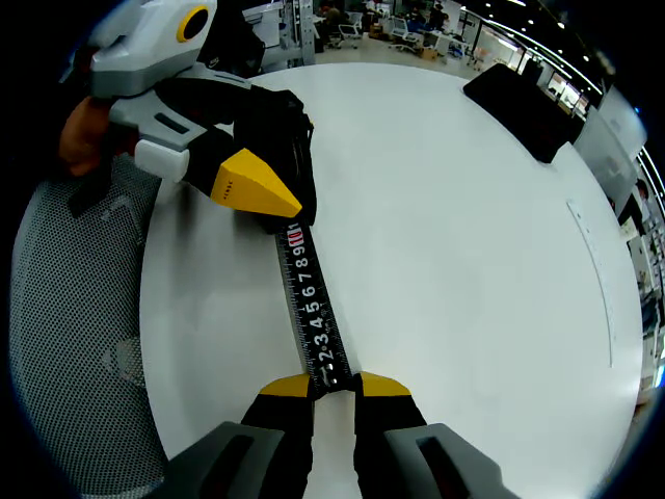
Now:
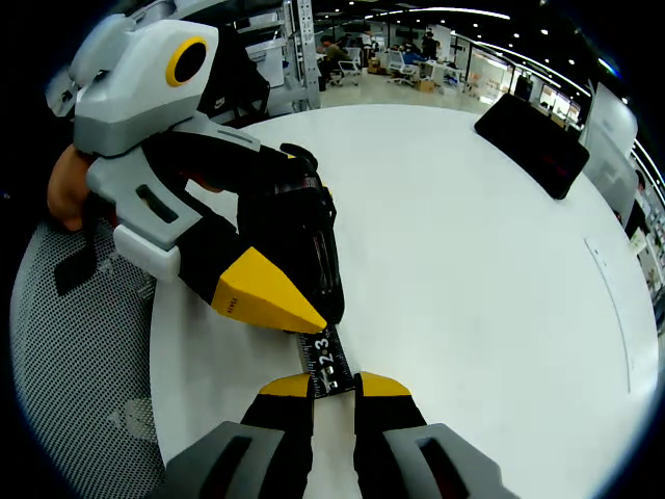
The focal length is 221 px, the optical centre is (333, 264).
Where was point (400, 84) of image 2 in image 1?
[402, 50]
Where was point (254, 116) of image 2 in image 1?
[247, 74]
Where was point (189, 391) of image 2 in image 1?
[176, 305]
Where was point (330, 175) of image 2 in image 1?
[317, 118]
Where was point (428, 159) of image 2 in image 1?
[412, 110]
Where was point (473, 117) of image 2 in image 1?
[463, 81]
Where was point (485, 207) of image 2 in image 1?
[463, 154]
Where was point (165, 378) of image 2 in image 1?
[155, 298]
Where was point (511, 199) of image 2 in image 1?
[492, 152]
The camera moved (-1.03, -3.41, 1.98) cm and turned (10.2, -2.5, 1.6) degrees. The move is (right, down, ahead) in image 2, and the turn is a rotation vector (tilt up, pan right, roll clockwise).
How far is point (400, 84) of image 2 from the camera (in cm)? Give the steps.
In image 1: (402, 50)
Lens distortion: too large to triangulate
Depth by eye ~ 269.9 cm
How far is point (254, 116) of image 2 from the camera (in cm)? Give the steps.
In image 1: (247, 74)
Lens distortion: too large to triangulate
Depth by eye ~ 74.7 cm
